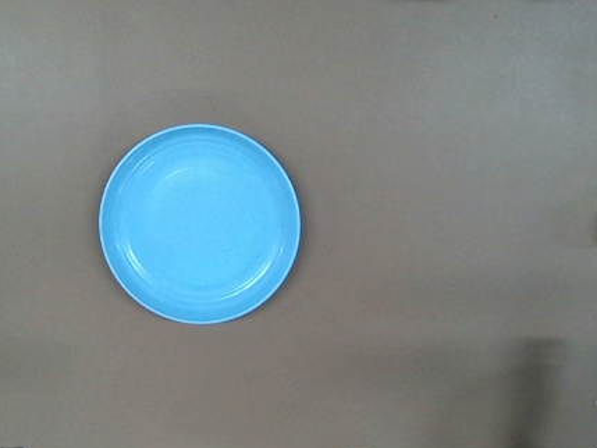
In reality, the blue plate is 20.0 cm wide.
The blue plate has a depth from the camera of 55.0 cm.
